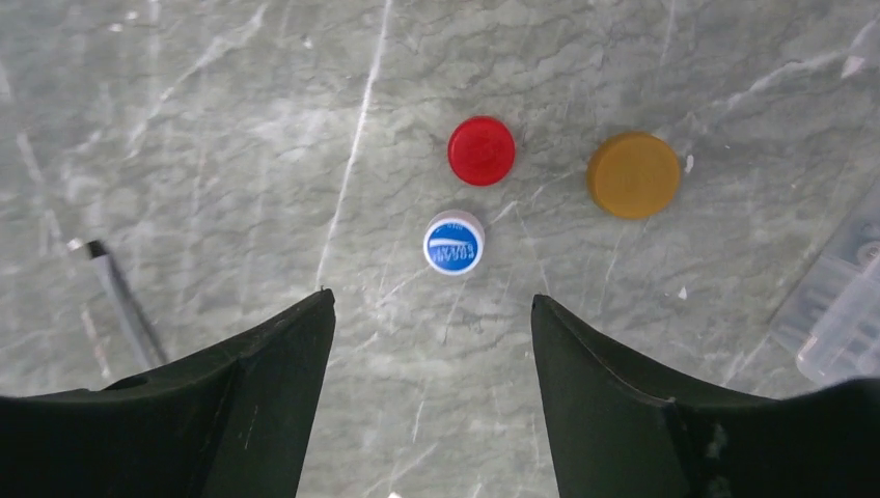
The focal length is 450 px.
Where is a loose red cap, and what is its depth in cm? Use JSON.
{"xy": [482, 150], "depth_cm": 20.7}
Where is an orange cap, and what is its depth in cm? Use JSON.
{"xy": [633, 174], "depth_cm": 20.5}
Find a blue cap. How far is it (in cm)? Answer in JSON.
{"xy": [454, 244], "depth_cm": 21.8}
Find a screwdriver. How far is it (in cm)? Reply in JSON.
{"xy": [119, 296], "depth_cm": 25.7}
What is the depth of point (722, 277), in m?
0.23
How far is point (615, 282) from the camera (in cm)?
23.3
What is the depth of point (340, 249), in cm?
23.9
